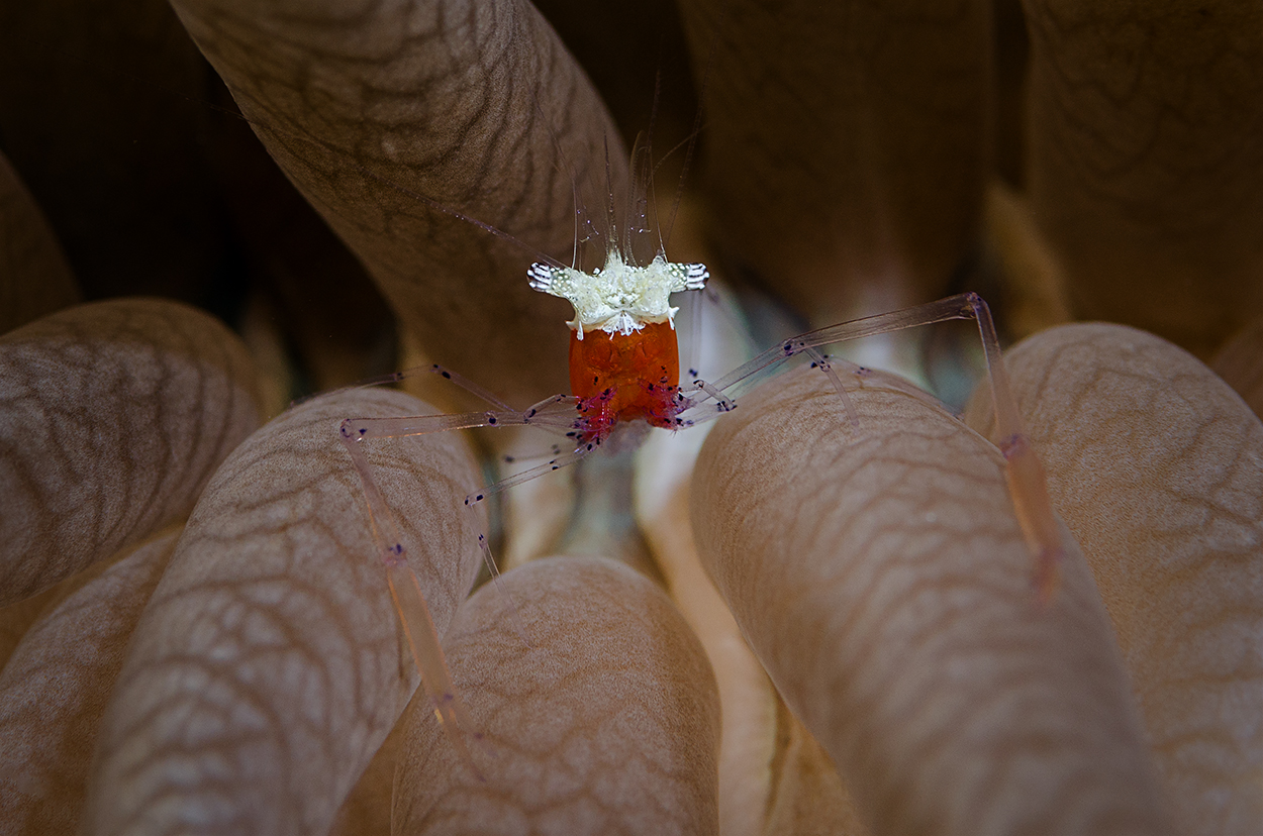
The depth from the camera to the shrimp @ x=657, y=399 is 3.6 cm.
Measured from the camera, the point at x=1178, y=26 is 2.8 cm away.
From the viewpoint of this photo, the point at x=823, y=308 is 3.8 cm away.
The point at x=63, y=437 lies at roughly 2.6 cm from the camera.
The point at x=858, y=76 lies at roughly 3.2 cm from the camera.
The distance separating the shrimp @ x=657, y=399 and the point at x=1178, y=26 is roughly 1.9 cm.
